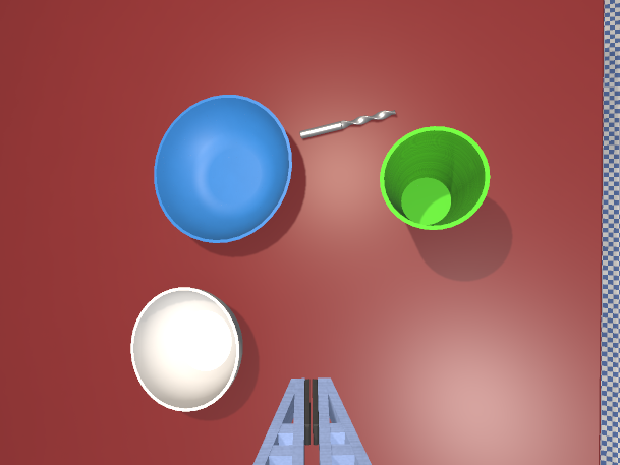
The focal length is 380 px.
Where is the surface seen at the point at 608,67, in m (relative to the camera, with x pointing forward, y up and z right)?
(0.903, 0.388, 0.704)

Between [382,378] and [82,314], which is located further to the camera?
[82,314]

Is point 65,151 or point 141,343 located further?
point 65,151

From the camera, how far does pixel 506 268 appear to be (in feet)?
1.146

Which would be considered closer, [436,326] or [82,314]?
[436,326]

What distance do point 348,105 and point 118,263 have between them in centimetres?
31.9

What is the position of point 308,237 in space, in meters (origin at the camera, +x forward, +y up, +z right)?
(0.397, -0.005, -0.001)

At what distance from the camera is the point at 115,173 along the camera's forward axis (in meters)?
0.463

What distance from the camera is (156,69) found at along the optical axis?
1.512 feet

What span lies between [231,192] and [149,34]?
232mm

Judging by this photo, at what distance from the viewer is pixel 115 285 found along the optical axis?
0.449m

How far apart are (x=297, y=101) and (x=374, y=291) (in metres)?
0.217

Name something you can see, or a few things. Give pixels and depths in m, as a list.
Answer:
- cup (435,178): 0.366 m
- bowl (186,348): 0.416 m

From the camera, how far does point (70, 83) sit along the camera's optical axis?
49.1cm

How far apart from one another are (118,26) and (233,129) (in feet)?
0.726

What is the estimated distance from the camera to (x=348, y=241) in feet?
1.269

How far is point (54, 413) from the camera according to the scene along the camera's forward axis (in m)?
0.455

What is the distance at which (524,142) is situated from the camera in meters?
0.355
